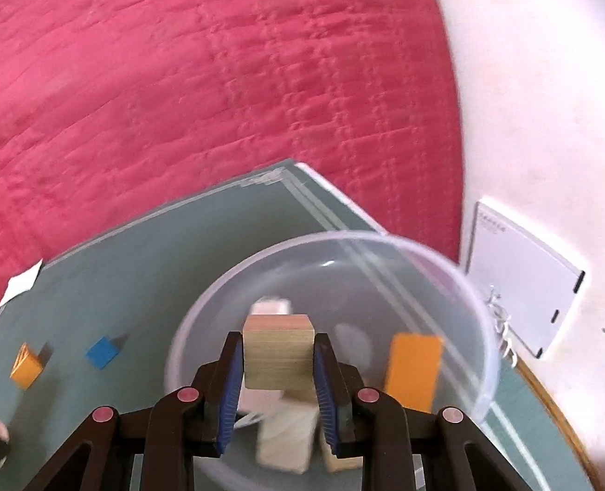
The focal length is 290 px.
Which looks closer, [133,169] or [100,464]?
[100,464]

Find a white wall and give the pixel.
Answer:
(554, 114)

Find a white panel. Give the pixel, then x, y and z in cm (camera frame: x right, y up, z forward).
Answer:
(521,286), at (62.7, -10.0, 62.9)

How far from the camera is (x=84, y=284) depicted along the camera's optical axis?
354 millimetres

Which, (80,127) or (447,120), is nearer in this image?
(80,127)

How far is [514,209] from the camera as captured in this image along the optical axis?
0.614m

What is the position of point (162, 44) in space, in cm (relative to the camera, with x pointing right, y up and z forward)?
(-25.3, 39.3, 39.7)

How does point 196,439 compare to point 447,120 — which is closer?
point 196,439

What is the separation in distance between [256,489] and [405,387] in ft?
0.316

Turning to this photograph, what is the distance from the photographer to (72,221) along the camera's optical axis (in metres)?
0.483

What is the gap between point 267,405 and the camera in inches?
5.35

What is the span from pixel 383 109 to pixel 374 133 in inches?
2.46

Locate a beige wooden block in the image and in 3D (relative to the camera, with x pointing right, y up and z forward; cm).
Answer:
(278,351), at (-1.0, -4.4, 11.3)

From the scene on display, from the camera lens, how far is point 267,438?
13.4 cm

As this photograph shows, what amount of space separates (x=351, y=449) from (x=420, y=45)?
0.772 meters

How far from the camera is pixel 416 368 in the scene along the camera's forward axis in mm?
142

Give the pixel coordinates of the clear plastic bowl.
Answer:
(451, 286)

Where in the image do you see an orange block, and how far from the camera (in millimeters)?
(411, 372), 142 millimeters

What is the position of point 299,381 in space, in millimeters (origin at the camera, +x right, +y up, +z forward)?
(0, -59, 115)

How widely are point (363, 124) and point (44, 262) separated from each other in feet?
2.703

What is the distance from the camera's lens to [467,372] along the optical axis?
15.9 cm

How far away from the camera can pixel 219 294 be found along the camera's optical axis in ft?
0.760
